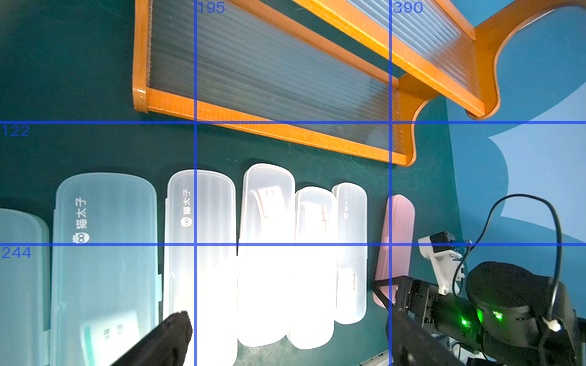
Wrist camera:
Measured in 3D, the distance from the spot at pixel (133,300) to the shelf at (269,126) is 23.1 centimetres.
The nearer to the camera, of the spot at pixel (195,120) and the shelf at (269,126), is the spot at pixel (195,120).
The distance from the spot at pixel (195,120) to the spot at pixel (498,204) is 73.4 centimetres.
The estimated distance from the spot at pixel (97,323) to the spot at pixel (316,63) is 41.4 centimetres.
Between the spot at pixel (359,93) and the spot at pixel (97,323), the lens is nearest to the spot at pixel (97,323).
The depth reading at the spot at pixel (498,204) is 54.1 centimetres.
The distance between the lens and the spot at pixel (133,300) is 19.2 centimetres.
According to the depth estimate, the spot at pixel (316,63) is 34.8 centimetres from the camera.
